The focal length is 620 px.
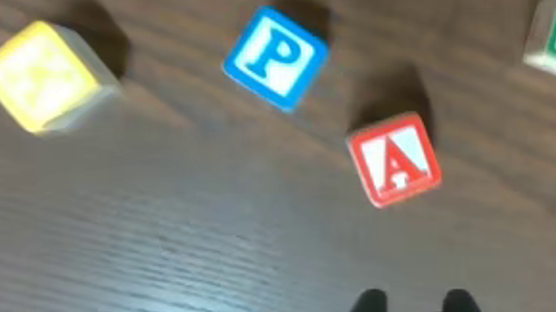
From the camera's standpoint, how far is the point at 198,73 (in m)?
0.275

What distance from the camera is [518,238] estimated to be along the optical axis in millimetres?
271

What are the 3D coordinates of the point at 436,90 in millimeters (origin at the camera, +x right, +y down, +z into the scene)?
(70, -29, 269)

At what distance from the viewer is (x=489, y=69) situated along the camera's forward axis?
26.6 cm

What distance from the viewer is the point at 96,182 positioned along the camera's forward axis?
11.03 inches

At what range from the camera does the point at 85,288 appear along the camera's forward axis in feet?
0.929

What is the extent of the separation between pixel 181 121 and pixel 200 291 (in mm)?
73

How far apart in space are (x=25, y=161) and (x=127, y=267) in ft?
0.196

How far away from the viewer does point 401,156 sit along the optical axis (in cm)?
24.1

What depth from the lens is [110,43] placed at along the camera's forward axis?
0.905 feet

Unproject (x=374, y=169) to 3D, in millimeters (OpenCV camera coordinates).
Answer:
(38, 5, 242)

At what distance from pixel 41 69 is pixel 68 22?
0.125ft

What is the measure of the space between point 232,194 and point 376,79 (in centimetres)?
7.9

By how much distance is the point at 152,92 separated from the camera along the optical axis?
0.276 metres

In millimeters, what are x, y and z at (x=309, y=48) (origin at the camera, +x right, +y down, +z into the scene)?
(13, -41, 241)

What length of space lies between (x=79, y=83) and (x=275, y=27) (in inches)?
2.91

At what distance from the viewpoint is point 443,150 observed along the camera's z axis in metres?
0.270

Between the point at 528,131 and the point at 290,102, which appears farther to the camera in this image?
the point at 528,131

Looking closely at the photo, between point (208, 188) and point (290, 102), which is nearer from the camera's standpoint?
point (290, 102)

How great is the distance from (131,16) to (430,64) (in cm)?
12.9
